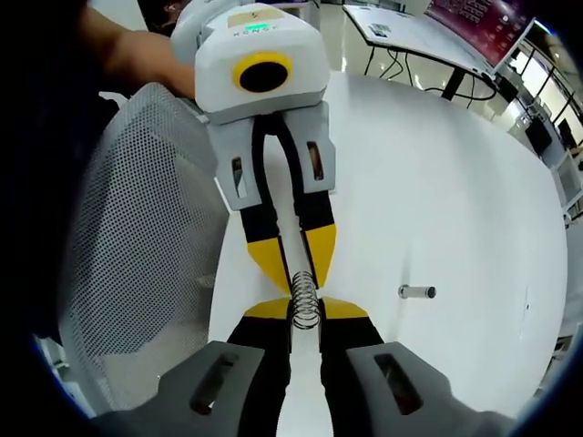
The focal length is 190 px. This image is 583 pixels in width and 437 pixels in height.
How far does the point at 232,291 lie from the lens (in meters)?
0.20

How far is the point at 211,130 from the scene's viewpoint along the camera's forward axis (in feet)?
0.34

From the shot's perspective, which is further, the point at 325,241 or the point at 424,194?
the point at 424,194

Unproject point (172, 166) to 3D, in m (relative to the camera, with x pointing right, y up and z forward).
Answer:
(-0.146, 0.056, 0.183)

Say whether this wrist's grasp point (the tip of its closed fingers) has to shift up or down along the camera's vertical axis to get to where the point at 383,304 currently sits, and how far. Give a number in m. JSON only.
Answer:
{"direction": "down", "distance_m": 0.038}

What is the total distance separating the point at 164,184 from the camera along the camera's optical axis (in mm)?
177

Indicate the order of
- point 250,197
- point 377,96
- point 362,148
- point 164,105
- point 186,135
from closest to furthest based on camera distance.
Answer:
point 250,197 → point 164,105 → point 186,135 → point 362,148 → point 377,96

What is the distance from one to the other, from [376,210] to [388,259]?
61mm

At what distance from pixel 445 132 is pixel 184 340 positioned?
1.835ft

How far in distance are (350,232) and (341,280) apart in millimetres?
55

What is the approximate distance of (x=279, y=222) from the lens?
222mm

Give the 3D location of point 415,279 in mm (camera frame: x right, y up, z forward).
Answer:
(137, -76, 189)

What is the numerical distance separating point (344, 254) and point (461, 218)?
19.1 centimetres

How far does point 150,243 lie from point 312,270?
17.9 centimetres

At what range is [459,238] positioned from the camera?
201mm

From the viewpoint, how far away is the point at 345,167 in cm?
24.4

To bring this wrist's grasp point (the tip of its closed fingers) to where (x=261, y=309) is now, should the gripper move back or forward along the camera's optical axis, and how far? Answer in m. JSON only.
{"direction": "back", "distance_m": 0.036}

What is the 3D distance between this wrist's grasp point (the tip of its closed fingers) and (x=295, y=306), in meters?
0.02

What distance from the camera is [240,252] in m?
0.21

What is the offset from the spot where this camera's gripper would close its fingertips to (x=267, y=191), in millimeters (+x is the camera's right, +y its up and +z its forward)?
(-26, 77, 3)

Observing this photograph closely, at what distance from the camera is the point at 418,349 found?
0.16m

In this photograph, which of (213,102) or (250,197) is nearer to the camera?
(213,102)

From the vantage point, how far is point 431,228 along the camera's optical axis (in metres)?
0.21

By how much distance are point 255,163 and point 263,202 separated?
0.03 metres

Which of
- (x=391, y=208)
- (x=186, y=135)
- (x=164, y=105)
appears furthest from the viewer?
(x=391, y=208)

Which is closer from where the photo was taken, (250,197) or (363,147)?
(250,197)

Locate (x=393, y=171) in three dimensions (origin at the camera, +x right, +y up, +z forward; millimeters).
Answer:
(129, 59, 240)
